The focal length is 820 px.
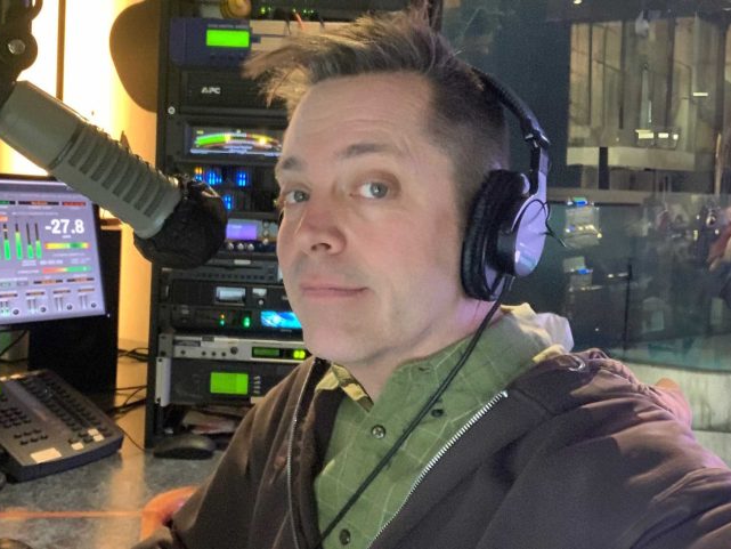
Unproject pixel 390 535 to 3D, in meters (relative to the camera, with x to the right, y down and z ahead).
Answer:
(0.02, 0.23, 0.71)

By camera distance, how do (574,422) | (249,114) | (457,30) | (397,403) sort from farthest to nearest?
(457,30) > (249,114) > (397,403) > (574,422)

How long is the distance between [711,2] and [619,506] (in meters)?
1.77

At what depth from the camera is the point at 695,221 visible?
2.11 metres

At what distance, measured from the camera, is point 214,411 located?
162cm

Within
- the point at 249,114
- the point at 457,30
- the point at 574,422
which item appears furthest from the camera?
the point at 457,30

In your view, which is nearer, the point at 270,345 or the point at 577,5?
the point at 270,345

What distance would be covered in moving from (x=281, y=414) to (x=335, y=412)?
11cm

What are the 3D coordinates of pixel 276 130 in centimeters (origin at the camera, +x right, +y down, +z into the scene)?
(-16, -26, 147)

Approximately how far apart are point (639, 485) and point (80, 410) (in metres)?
1.08

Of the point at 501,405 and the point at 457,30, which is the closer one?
the point at 501,405

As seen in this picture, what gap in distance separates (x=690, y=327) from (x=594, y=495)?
165 centimetres

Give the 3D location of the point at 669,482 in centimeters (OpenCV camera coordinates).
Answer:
(22, 15, 61)

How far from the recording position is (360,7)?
146 centimetres

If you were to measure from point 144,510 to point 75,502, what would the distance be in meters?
0.14

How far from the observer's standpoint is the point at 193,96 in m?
1.45

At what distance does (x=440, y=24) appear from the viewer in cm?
142

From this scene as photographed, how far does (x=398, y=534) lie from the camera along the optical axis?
2.33 ft

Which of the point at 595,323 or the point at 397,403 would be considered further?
the point at 595,323

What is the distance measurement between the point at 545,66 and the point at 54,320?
1.35 meters

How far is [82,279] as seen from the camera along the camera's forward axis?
64.4 inches

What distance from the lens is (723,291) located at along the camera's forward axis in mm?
2078

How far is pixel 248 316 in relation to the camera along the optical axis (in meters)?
1.50
